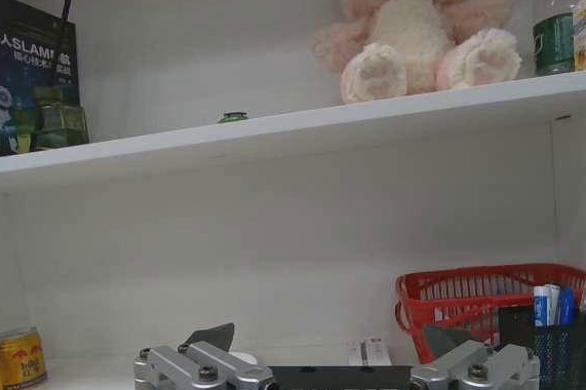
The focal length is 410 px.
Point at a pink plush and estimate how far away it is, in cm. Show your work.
Pixel: (411, 40)
Endpoints: (313, 44), (515, 44)
Span in the image = 515 - 313 = 202 px
Actual span ≈ 23.9 cm
Depth = focal length * actual span / span in the image = 410 * 23.9 / 202 = 48.5 cm
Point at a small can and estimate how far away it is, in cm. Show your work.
Pixel: (17, 346)
Endpoints: (15, 329), (26, 387)
Span in the image = sqrt((26 - 15)^2 + (387 - 329)^2) = 59 px
Actual span ≈ 9.5 cm
Depth = focal length * actual span / span in the image = 410 * 9.5 / 59 = 66.0 cm
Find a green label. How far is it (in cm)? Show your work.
Pixel: (551, 33)
Endpoints: (552, 17), (555, 64)
Span in the image = sqrt((555 - 552)^2 + (64 - 17)^2) = 47 px
Actual span ≈ 5.3 cm
Depth = focal length * actual span / span in the image = 410 * 5.3 / 47 = 46.2 cm
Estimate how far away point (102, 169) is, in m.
0.574
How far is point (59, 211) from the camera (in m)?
0.748
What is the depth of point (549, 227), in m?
0.618
